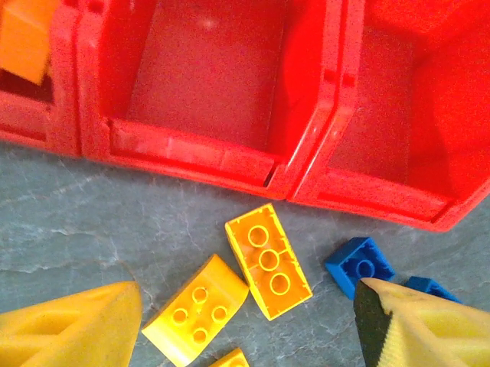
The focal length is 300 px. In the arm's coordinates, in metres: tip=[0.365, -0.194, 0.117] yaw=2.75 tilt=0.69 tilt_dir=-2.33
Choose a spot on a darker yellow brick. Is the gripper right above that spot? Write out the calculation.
Darker yellow brick: pixel (268, 260)
Going straight down, the gripper lands at: (204, 269)
Error right in the image ~ 0.039 m
Error up in the image ~ 0.005 m
Image right, in the arm's axes = (cos(yaw), sin(yaw)) = (cos(2.75), sin(2.75)) = (-0.924, 0.382)
Image up, in the arm's axes = (-sin(yaw), cos(yaw)) = (-0.382, -0.924)
Move = error right * image right + error up * image up = 0.039 * (-0.924, 0.382) + 0.005 * (-0.382, -0.924) = (-0.038, 0.010) m
New position = tip + move = (0.365, -0.194) + (-0.038, 0.010) = (0.327, -0.184) m
Length of the move = sqrt((-0.038)**2 + 0.010**2) = 0.039 m
Lined up (within 0.02 m)? 0.039 >= 0.02, so no
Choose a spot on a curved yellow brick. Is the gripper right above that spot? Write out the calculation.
Curved yellow brick: pixel (195, 310)
Going straight down, the gripper lands at: (204, 269)
Error right in the image ~ -0.005 m
Error up in the image ~ -0.022 m
Image right, in the arm's axes = (cos(yaw), sin(yaw)) = (cos(2.75), sin(2.75)) = (-0.924, 0.382)
Image up, in the arm's axes = (-sin(yaw), cos(yaw)) = (-0.382, -0.924)
Move = error right * image right + error up * image up = -0.005 * (-0.924, 0.382) + (-0.022) * (-0.382, -0.924) = (0.013, 0.018) m
New position = tip + move = (0.365, -0.194) + (0.013, 0.018) = (0.378, -0.176) m
Length of the move = sqrt(0.013**2 + 0.018**2) = 0.022 m
Lined up (within 0.02 m)? 0.022 >= 0.02, so no
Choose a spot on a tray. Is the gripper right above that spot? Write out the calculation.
Tray: pixel (306, 164)
Going straight down, the gripper lands at: (204, 269)
Error right in the image ~ 0.051 m
Error up in the image ~ 0.059 m
Image right, in the arm's axes = (cos(yaw), sin(yaw)) = (cos(2.75), sin(2.75)) = (-0.924, 0.382)
Image up, in the arm's axes = (-sin(yaw), cos(yaw)) = (-0.382, -0.924)
Move = error right * image right + error up * image up = 0.051 * (-0.924, 0.382) + 0.059 * (-0.382, -0.924) = (-0.070, -0.035) m
New position = tip + move = (0.365, -0.194) + (-0.070, -0.035) = (0.295, -0.229) m
Length of the move = sqrt((-0.070)**2 + (-0.035)**2) = 0.078 m
Lined up (within 0.02 m)? 0.078 >= 0.02, so no
